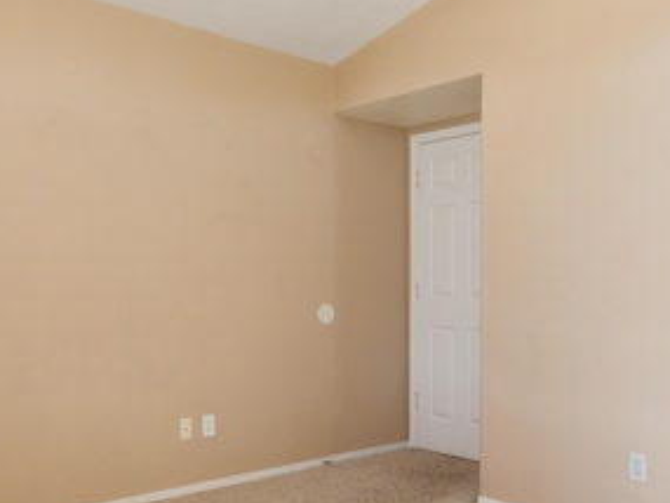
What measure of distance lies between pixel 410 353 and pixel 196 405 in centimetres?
158

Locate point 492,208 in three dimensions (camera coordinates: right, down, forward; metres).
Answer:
(0.79, -0.21, 3.34)

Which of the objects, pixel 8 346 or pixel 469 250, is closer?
pixel 8 346

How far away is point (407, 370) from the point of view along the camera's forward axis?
15.1 feet

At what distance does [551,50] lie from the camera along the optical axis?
3119mm

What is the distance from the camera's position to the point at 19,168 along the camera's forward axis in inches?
126

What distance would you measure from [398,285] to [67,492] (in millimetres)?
2326

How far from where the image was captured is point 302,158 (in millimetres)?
4158

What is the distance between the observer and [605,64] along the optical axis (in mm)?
2901

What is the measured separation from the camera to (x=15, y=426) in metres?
3.11

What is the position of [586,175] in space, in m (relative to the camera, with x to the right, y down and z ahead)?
(1.12, -0.33, 2.95)

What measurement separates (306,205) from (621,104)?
194cm

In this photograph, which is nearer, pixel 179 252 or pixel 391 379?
pixel 179 252

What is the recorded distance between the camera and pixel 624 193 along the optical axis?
281 centimetres

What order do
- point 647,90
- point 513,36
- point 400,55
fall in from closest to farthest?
point 647,90
point 513,36
point 400,55

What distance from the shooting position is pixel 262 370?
3.91m

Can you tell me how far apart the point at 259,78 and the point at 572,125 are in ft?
5.98

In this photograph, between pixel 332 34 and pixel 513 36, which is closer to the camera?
pixel 513 36

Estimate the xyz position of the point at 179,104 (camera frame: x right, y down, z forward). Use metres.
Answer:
(-0.78, -0.75, 3.68)

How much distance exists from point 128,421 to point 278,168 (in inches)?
63.7

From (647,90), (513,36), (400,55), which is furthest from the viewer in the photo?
(400,55)

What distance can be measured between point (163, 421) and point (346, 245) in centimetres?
154

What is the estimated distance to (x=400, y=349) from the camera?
4.56 metres
